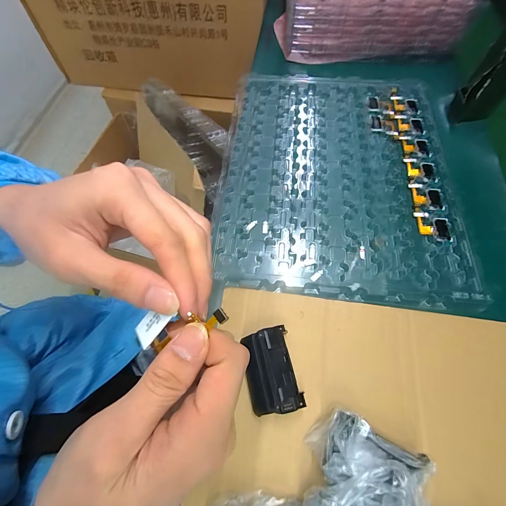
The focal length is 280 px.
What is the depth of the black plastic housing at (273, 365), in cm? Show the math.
Edge pixels: (261, 328), (280, 414)
Actual size ≈ 8.1 cm
Size in pixels = √((280 − 261)² + (414 − 328)²) = 88 px
Depth = focal length × actual size ÷ size in pixels = 280 × 8.1 ÷ 88 = 25.8 cm
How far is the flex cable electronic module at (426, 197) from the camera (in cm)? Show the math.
Edge pixels: (411, 197), (442, 199)
Actual size ≈ 4.0 cm
Size in pixels = √((442 − 411)² + (199 − 197)²) = 31 px
Depth = focal length × actual size ÷ size in pixels = 280 × 4.0 ÷ 31 = 36.1 cm
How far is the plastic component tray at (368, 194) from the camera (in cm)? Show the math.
Edge pixels: (213, 267), (481, 269)
Actual size ≈ 36.3 cm
Size in pixels = √((481 − 213)² + (269 − 267)²) = 268 px
Depth = focal length × actual size ÷ size in pixels = 280 × 36.3 ÷ 268 = 37.9 cm
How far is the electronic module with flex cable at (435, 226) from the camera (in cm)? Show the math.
Edge pixels: (413, 216), (451, 228)
Actual size ≈ 4.8 cm
Size in pixels = √((451 − 413)² + (228 − 216)²) = 40 px
Depth = focal length × actual size ÷ size in pixels = 280 × 4.8 ÷ 40 = 33.6 cm
